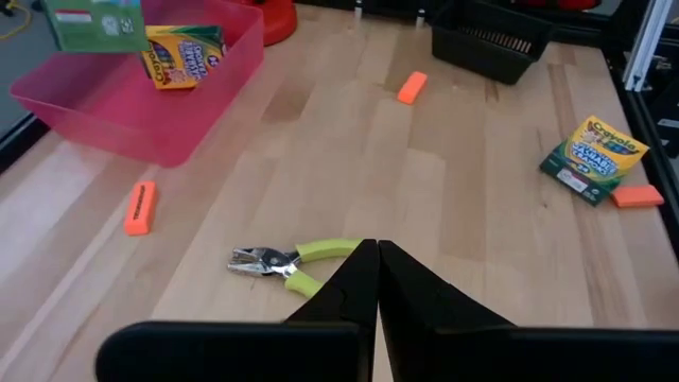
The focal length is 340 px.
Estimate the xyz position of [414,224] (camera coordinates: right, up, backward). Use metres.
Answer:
(0.073, -0.031, -0.353)

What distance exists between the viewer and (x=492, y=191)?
380 millimetres

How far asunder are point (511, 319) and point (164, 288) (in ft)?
1.02

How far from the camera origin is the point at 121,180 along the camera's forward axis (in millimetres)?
375

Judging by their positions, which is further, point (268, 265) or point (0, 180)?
point (0, 180)

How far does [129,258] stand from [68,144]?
190 mm

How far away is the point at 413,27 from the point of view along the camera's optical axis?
0.58 meters

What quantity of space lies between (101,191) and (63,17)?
0.17m

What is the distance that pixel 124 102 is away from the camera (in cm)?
44.9

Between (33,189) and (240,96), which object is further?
(240,96)

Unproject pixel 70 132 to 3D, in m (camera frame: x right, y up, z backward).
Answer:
(-0.307, 0.071, -0.383)

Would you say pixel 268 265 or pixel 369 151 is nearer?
pixel 268 265

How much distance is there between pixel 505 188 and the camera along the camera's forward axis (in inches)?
15.11

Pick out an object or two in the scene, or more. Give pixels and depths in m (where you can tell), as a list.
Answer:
- pink bin (159,122)
- counter (350,169): 0.393 m
- crayon box (592,157): 0.378 m

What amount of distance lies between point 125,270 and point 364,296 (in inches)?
12.84

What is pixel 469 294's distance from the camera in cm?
31.1

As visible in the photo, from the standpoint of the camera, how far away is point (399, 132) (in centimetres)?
43.0

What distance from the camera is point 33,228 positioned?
33.8 centimetres
